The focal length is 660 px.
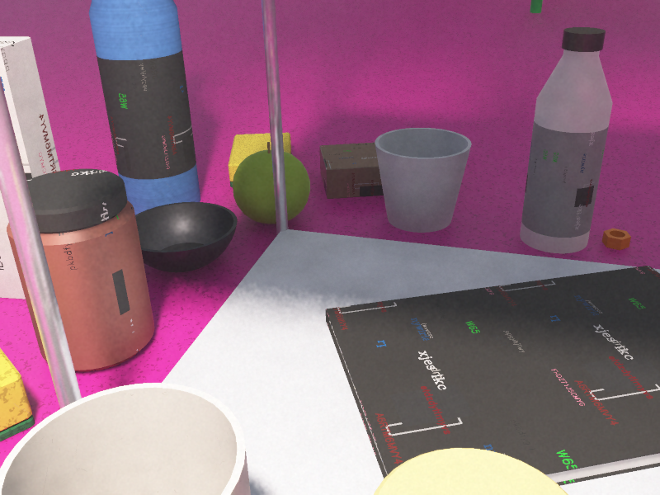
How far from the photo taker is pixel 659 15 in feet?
5.314

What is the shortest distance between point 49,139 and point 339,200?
0.285 m

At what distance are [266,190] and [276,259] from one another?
0.073 metres

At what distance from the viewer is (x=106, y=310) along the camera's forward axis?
16.17 inches

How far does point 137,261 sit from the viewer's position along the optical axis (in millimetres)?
425

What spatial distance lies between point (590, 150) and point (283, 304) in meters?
0.267

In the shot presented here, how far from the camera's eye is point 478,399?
0.369 m

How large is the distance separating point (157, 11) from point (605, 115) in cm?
37.6

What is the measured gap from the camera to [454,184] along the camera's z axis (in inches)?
22.86

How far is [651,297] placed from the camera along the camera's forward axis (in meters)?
0.458

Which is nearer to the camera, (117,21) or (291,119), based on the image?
(117,21)

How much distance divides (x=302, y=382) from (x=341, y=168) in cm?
30.2

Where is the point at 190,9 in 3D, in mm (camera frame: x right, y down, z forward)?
(-397, -680, 1892)

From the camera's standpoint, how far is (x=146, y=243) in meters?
0.566

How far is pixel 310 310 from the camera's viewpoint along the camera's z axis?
0.472m

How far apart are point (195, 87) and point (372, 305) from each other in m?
0.743

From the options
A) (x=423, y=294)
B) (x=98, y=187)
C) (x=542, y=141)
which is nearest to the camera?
(x=98, y=187)

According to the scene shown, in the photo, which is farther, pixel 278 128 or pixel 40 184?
pixel 278 128

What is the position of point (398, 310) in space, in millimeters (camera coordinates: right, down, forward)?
(47, 43, 450)

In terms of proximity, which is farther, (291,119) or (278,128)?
(291,119)

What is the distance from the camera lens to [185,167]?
63.4cm

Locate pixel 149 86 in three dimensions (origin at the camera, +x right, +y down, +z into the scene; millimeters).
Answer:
(-159, -142, 583)

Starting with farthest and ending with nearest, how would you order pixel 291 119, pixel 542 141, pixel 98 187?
pixel 291 119 → pixel 542 141 → pixel 98 187
